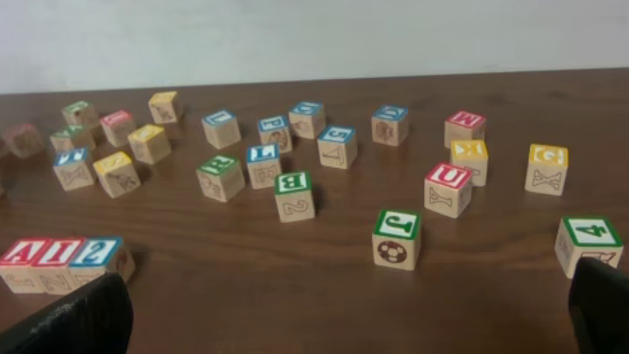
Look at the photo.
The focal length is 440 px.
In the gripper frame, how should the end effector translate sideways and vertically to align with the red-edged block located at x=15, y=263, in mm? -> left: 240 millimetres, down: 138 millimetres
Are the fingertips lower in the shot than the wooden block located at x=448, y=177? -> yes
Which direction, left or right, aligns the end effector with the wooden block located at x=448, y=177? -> right
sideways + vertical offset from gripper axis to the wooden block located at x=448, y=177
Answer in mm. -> right: 88 millimetres, down: 98 millimetres
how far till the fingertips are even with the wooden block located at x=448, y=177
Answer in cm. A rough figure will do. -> roughly 24 centimetres
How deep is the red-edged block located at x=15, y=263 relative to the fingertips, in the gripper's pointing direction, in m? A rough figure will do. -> roughly 0.18 metres
